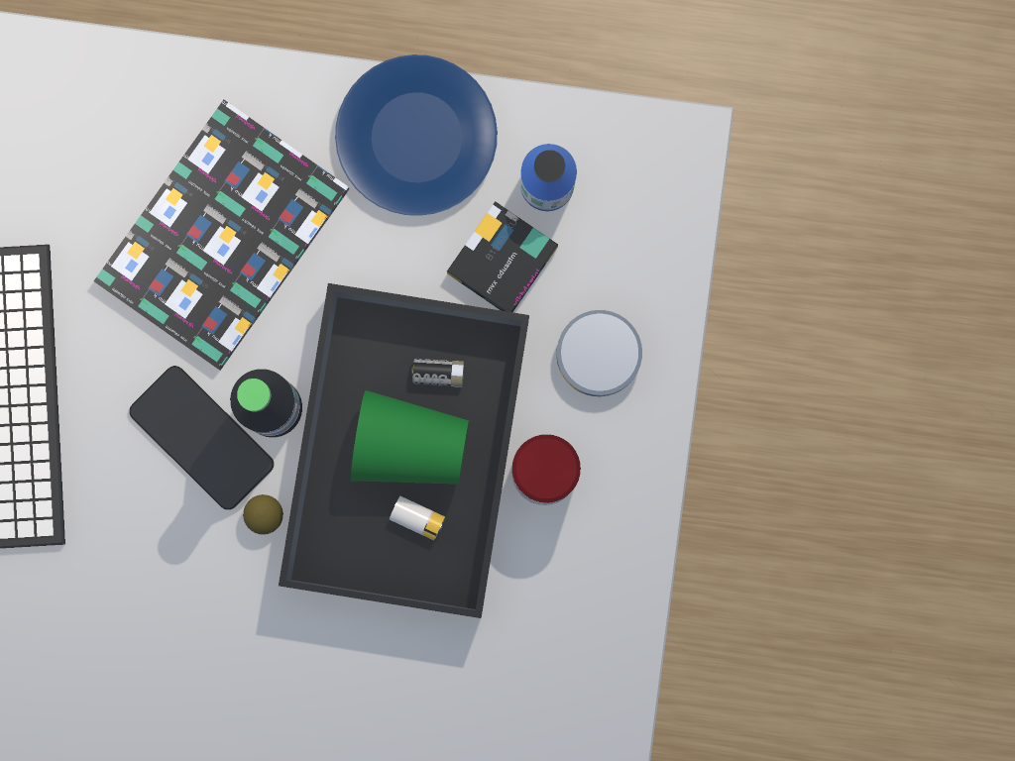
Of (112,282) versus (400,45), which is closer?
(112,282)

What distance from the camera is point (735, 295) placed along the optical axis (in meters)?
3.568

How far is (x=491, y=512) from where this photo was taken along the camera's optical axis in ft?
9.419

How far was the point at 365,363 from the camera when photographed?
295.2cm

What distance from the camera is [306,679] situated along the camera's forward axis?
2.935m

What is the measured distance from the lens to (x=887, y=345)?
356.5 centimetres

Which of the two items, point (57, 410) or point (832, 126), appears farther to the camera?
point (832, 126)

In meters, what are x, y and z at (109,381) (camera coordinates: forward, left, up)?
(2.953, 0.399, -0.001)

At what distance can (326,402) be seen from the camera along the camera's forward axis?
2.949 meters

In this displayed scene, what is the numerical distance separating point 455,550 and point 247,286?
1.101 ft

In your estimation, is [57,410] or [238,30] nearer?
[57,410]

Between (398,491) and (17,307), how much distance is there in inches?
16.66

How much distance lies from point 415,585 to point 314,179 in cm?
41.8

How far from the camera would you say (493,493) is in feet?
9.659

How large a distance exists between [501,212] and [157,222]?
1.129ft

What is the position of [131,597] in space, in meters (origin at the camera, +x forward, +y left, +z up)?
(2.940, 0.376, -0.216)

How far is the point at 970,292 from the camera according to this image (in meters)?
3.569
